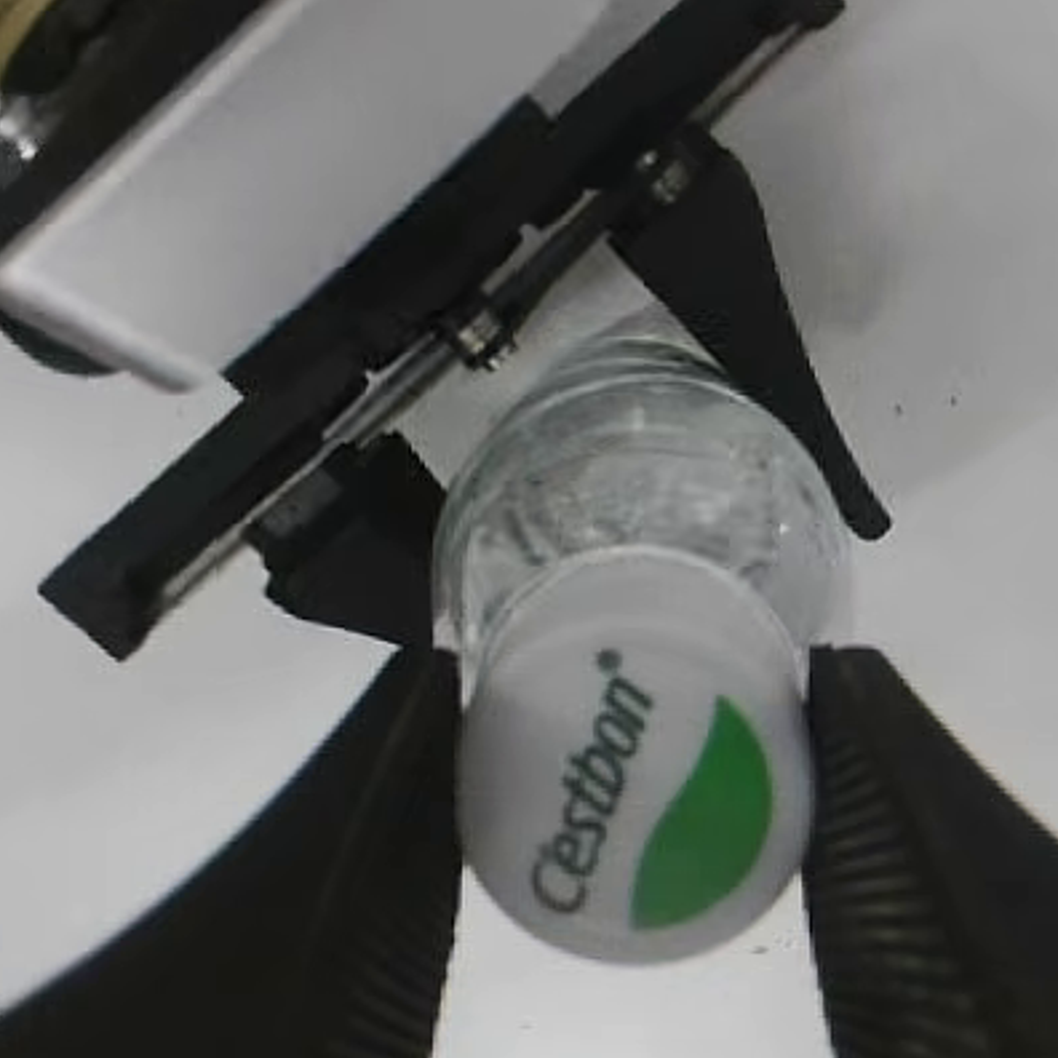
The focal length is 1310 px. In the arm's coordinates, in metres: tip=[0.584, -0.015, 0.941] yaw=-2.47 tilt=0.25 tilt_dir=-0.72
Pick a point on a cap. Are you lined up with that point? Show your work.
Cap: at (631, 789)
Spot straight below the gripper: (638, 749)
Gap right in the picture ≈ 0.000 m
Gap up in the picture ≈ 0.003 m
Picture right, in the arm's axes = (cos(yaw), sin(yaw)) = (cos(-2.47), sin(-2.47)) = (-0.783, -0.622)
Picture up, in the arm's axes = (-sin(yaw), cos(yaw)) = (0.622, -0.783)
Move = gap right × picture right + gap up × picture up = 0.000 × (-0.783, -0.622) + 0.003 × (0.622, -0.783) = (0.002, -0.002) m
Goal = tip + move = (0.584, -0.015) + (0.002, -0.002) = (0.586, -0.017) m
Distance to move = √(0.002² + (-0.002)²) = 0.003 m
Lined up (within 0.02 m)? 0.003 < 0.02, so yes
